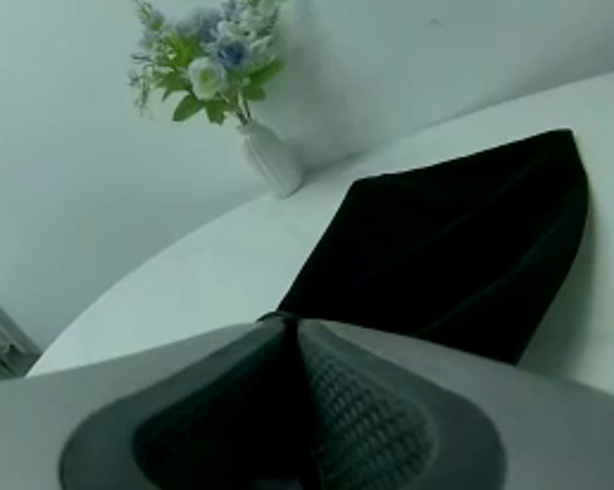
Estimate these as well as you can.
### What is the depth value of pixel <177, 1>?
44.1 centimetres

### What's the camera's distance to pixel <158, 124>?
61.1 centimetres

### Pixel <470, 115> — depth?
42.2 centimetres

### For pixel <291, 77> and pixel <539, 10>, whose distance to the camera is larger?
pixel <291, 77>

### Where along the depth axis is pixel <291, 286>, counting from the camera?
33.9 centimetres

